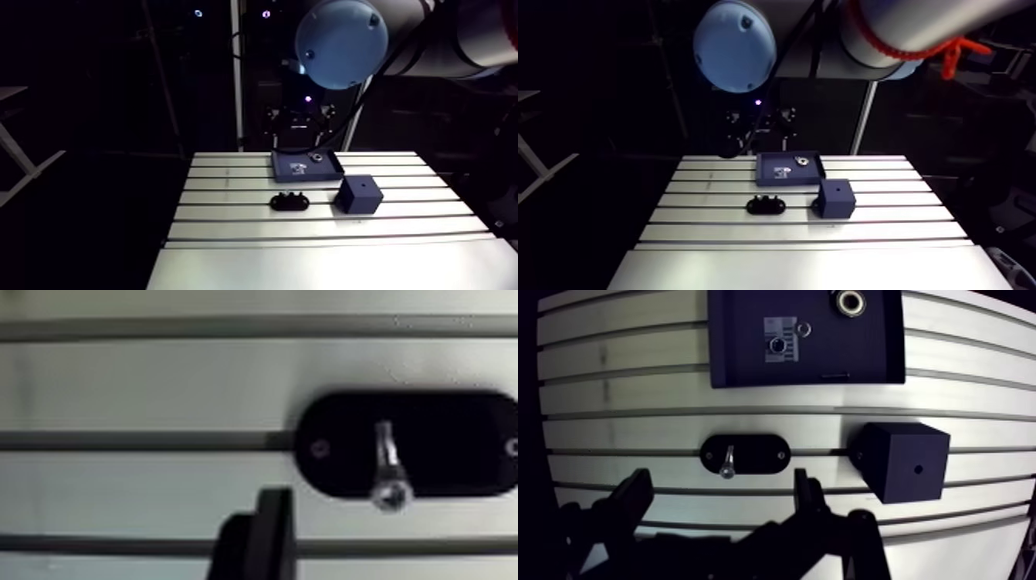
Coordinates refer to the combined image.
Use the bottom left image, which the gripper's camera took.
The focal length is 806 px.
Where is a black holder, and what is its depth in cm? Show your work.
Pixel: (456, 439)
Edges: (415, 388), (415, 497)
Apparent size = 497 - 388 = 109 px
Real size ≈ 4.5 cm
Depth = focal length · real size / apparent size = 806 · 4.5 / 109 = 33.3 cm
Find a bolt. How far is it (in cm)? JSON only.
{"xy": [389, 464], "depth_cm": 30.2}
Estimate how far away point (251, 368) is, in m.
0.34
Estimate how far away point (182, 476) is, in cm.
34.6
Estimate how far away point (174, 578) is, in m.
0.36
